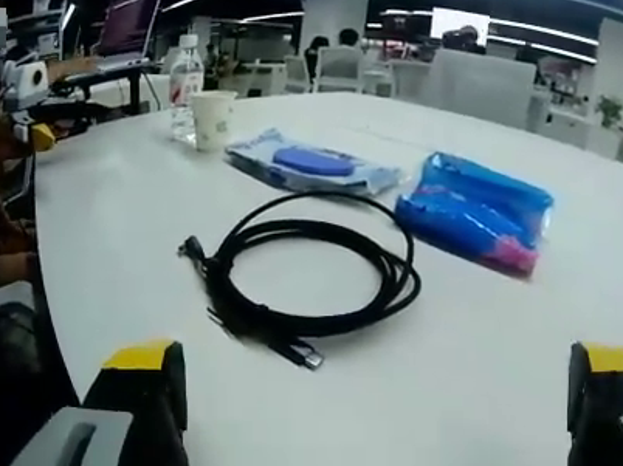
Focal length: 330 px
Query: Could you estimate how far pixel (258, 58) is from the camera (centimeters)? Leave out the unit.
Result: 490.5
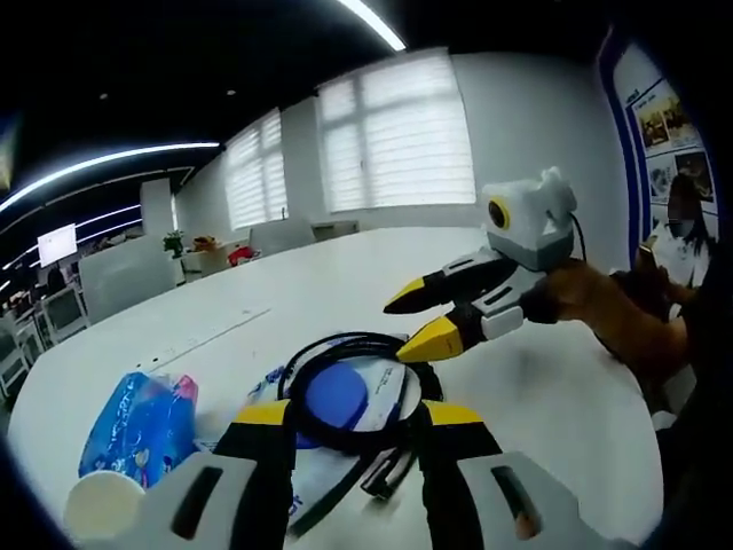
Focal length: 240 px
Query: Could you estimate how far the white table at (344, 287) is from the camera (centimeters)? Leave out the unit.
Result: 50.8
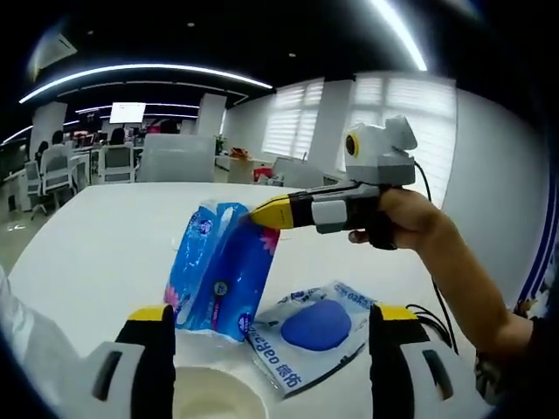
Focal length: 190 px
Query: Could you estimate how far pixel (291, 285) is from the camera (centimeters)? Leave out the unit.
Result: 30.3
